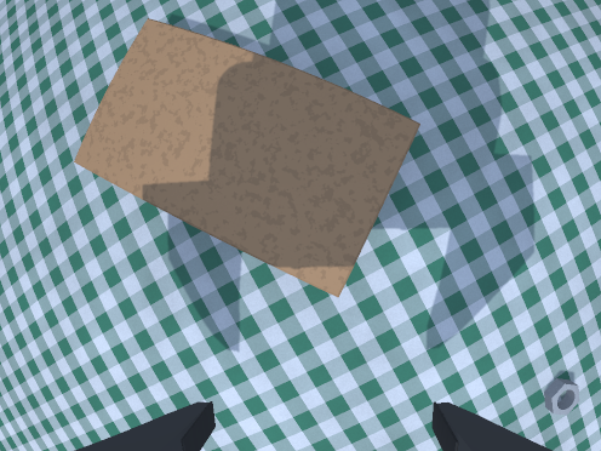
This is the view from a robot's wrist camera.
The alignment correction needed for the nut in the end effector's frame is 12.0 centimetres to the right and 1.9 centimetres down.
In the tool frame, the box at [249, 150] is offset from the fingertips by 2.7 centimetres to the left, 9.4 centimetres up and 1.2 centimetres forward.
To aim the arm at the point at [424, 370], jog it 4.4 centimetres to the right and 0.4 centimetres up.
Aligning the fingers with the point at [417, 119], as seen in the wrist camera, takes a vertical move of 11.4 centimetres up.
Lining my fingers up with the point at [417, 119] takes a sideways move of 4.0 centimetres to the right.
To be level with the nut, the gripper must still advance 3.4 centimetres.
